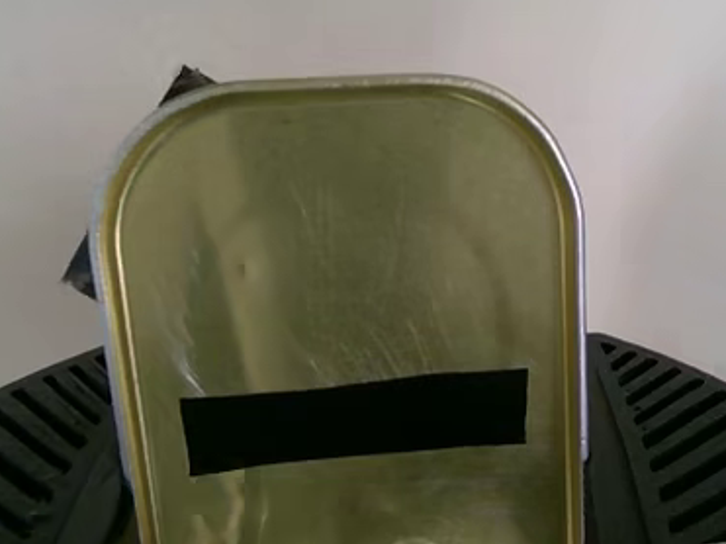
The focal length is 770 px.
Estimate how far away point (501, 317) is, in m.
0.10
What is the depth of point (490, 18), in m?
0.22
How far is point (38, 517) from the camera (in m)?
0.08
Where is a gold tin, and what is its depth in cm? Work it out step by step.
Location: (335, 257)
Endpoints: (118, 425), (582, 419)
Apparent span = sqrt((582 - 118)^2 + (425 - 419)^2) = 464 px
Real span ≈ 5.8 cm
Depth = focal length * real span / apparent span = 770 * 5.8 / 464 = 9.6 cm
